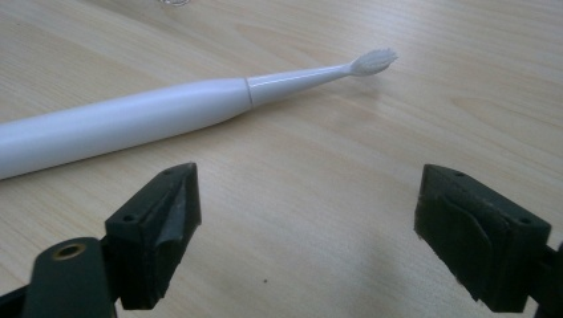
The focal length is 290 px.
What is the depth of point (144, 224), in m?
0.062
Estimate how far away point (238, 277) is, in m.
0.119
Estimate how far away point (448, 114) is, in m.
0.156
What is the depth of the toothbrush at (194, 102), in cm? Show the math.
Physical size: about 2.3 cm
Edge pixels: (191, 84), (200, 128)
Apparent size = sqrt((200 - 191)^2 + (128 - 84)^2) = 45 px
Distance from the camera = focal length * physical size / apparent size = 290 * 2.3 / 45 = 14.8 cm
